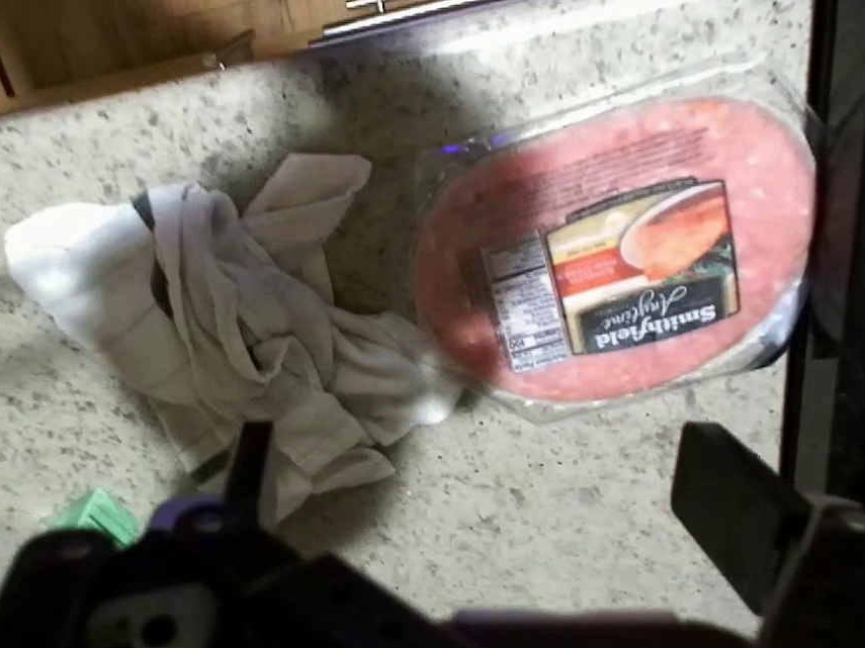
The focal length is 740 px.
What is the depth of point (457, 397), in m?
0.46
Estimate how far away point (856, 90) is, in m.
0.36
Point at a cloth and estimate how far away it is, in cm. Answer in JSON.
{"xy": [178, 284], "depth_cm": 37.3}
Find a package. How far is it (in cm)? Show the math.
Pixel: (609, 249)
Endpoints: (412, 296), (814, 195)
Size in pixels = √((814 − 412)² + (296 − 195)²) = 414 px
Physical size ≈ 22.0 cm
Distance = focal length × physical size / size in pixels = 740 × 22.0 / 414 = 39.3 cm
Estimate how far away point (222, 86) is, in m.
0.39
